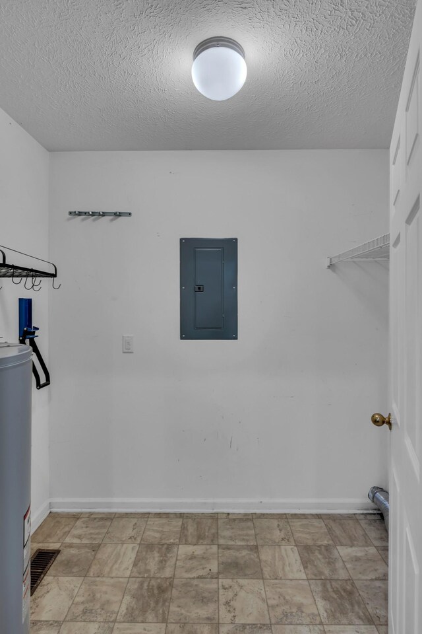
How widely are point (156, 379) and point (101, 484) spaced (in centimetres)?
77

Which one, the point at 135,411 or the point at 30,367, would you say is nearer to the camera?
the point at 30,367

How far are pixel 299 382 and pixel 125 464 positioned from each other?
1.25 m

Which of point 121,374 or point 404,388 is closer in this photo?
point 404,388

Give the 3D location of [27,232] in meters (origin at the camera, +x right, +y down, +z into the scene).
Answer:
(-1.07, -0.49, 2.23)

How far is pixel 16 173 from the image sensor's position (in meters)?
2.13

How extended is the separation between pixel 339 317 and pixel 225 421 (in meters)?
1.00

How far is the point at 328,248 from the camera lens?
97.3 inches

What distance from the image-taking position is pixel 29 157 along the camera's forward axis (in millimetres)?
2252

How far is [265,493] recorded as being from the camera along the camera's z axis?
2488 millimetres

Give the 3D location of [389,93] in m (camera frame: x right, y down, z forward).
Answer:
(0.85, -1.07, 1.83)

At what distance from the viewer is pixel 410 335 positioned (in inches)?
40.6

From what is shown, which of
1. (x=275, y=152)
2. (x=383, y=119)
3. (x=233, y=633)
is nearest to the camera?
(x=233, y=633)

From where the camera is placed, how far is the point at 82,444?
8.24ft

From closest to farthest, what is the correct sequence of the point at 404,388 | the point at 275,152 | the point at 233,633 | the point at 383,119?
the point at 404,388 → the point at 233,633 → the point at 383,119 → the point at 275,152

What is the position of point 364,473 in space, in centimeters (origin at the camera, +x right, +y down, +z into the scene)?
(99, 101, 247)

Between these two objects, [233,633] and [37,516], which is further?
[37,516]

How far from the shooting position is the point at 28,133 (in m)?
2.23

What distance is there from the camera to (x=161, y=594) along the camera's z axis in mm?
1760

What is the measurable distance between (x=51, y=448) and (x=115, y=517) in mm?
606

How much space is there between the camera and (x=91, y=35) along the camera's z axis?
1440mm

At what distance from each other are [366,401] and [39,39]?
8.28ft

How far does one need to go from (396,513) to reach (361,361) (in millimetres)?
1322
